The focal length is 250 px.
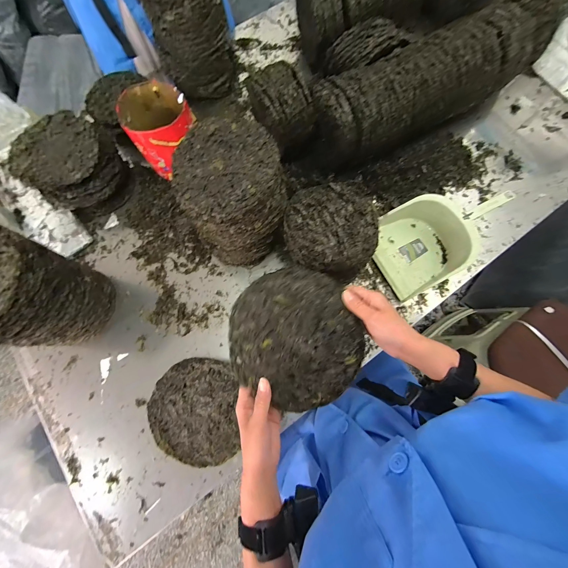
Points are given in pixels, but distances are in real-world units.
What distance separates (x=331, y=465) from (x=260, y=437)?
0.128 metres

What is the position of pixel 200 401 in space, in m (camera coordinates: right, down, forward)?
(-0.178, 0.252, 0.538)

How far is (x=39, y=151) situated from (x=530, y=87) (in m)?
1.523

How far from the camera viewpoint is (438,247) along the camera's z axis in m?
0.694

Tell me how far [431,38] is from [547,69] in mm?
586

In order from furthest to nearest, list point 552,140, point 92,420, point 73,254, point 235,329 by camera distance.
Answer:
point 552,140 → point 73,254 → point 92,420 → point 235,329

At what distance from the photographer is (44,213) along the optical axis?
0.737m

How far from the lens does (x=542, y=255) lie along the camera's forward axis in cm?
101.7

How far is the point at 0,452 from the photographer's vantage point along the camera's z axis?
2.757 feet

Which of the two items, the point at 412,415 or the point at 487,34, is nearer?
the point at 412,415

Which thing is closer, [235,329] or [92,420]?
[235,329]

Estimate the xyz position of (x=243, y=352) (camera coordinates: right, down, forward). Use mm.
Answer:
(-57, 97, 359)

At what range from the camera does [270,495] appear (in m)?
0.316

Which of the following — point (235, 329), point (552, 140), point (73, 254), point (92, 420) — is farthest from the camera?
point (552, 140)

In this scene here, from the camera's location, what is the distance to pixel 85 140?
638 millimetres

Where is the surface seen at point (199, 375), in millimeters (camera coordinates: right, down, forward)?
(-187, 201, 553)

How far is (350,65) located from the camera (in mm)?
685

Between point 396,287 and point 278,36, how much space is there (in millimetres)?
1006

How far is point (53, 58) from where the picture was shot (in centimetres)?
142.2

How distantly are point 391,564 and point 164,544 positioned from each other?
4.658 ft

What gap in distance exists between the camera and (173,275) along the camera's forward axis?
69.5 centimetres

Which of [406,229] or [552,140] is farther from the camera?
[552,140]

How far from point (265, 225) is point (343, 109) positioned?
34.2 cm
